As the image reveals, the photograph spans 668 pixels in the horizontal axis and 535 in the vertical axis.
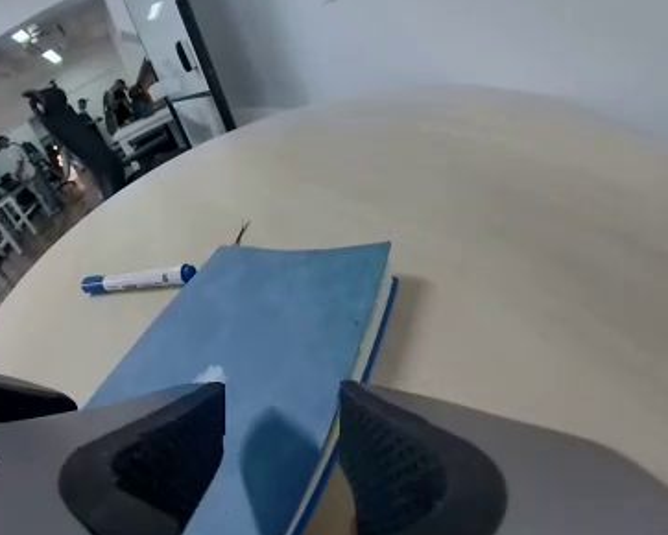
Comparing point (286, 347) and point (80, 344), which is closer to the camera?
point (286, 347)

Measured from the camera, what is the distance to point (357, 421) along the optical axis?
0.10m

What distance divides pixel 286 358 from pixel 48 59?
19.111 ft

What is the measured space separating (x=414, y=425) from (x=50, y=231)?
4827 mm

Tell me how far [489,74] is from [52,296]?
85.5cm

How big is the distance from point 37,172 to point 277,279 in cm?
558.7

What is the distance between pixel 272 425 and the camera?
0.397 ft

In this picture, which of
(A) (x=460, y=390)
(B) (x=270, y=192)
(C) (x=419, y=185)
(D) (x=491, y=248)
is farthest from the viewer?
(B) (x=270, y=192)

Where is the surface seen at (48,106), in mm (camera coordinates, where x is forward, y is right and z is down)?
(795, -1376, -796)

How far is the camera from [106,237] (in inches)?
12.85

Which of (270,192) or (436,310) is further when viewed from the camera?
(270,192)

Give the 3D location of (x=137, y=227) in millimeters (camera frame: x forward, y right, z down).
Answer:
(320, -267, -52)

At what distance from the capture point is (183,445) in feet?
0.24

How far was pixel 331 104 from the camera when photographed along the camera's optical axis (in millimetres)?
611

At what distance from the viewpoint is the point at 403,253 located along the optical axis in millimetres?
192

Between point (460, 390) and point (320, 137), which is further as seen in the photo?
point (320, 137)

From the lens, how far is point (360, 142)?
1.193 ft

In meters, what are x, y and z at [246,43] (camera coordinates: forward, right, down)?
(1.036, -0.371, -1.062)

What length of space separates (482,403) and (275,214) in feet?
0.73

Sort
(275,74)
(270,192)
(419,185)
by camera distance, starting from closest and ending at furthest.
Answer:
(419,185)
(270,192)
(275,74)

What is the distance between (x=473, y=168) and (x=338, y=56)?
758mm

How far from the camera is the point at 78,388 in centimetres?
14.3

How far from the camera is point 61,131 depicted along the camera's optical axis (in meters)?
0.86
